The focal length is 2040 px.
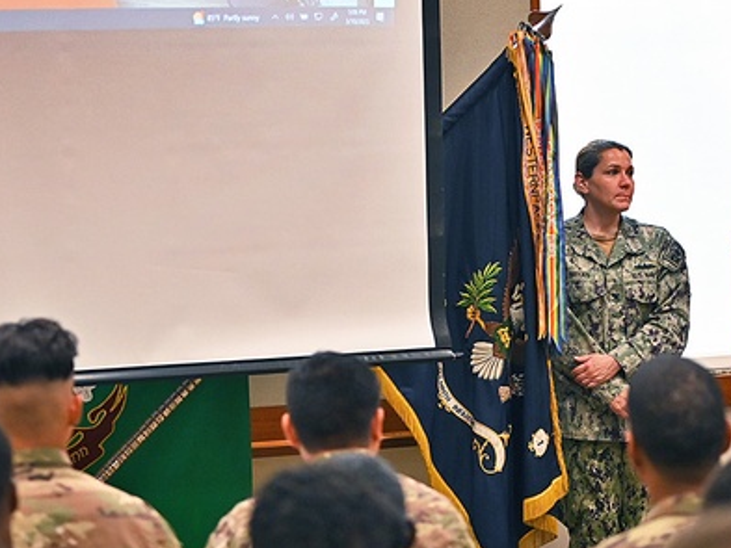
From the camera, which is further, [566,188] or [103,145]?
[566,188]

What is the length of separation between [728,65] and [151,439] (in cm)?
249

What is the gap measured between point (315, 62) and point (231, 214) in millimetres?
495

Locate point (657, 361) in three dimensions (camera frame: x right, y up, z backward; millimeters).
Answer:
(500, -150, -3469)

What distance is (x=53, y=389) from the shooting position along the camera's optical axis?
13.0 feet

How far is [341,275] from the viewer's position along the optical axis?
5783 mm

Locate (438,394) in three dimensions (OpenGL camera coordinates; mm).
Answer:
(214, -357, -6004)

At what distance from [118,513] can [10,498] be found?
70cm

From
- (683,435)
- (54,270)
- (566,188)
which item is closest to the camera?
(683,435)

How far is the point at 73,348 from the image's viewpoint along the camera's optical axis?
4.04 meters

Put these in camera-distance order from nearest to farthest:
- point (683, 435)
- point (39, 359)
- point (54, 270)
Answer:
point (683, 435), point (39, 359), point (54, 270)

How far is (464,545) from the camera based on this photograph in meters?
3.76

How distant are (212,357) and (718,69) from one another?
7.61 ft

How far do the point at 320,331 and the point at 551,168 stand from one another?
0.83 meters

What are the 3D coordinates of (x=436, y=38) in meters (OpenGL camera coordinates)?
(0.20, 0.68, -5.85)

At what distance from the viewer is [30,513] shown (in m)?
3.58

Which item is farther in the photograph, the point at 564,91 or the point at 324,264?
the point at 564,91

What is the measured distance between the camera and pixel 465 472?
6.00m

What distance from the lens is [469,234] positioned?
603 cm

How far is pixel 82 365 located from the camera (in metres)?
5.53

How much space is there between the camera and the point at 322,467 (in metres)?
2.47

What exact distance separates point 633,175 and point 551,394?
102 centimetres
